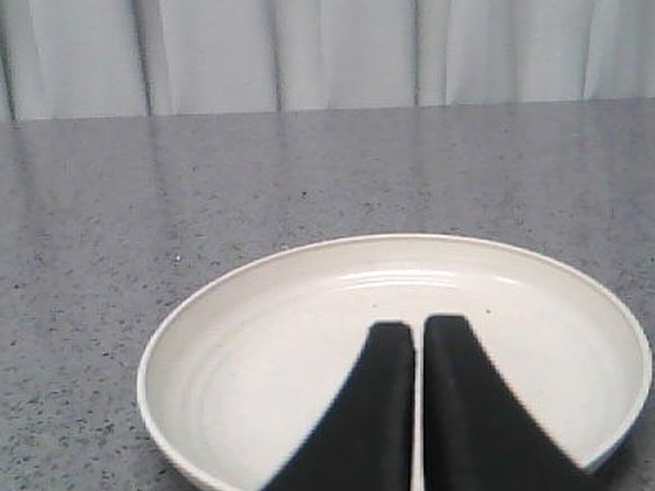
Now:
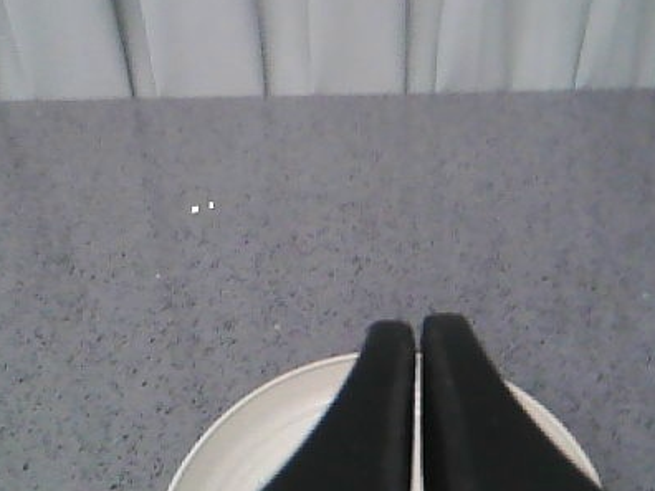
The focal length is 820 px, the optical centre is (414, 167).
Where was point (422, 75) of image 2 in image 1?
[432, 92]
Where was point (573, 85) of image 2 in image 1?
[581, 97]
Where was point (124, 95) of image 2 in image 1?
[141, 113]
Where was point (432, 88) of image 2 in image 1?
[442, 102]
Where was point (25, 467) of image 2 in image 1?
[8, 344]
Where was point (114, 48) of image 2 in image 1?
[133, 67]
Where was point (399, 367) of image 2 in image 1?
on the gripper
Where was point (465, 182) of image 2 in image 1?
[476, 157]
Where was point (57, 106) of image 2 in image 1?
[74, 123]
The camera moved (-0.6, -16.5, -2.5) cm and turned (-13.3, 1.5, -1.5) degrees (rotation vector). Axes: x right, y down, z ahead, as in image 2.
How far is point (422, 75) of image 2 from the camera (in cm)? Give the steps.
In image 1: (432, 92)
Lens distortion: small
Without the rotation = (432, 92) rotated by (13.3, -1.5, 1.5) degrees = (415, -107)
Shift in y = -107 - 75 = -182 px
Pixels from centre = -107 - 167 = -274 px
Depth = (focal length * move down - pixels from centre * move ahead) / shift = (820 * (-16.5) - (-274) * (-2.5)) / (-182) = (-13530 - 685) / (-182) = -14215 / (-182) = 78.1 cm
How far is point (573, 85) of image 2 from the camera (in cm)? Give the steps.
In image 1: (581, 97)
Lens distortion: small
Without the rotation = (581, 97) rotated by (13.3, -1.5, 1.5) degrees = (571, -97)
Shift in y = -97 - 85 = -182 px
Pixels from centre = -97 - 167 = -264 px
Depth = (focal length * move down - pixels from centre * move ahead) / shift = (820 * (-16.5) - (-264) * (-2.5)) / (-182) = (-13530 - 660) / (-182) = -14190 / (-182) = 78.0 cm
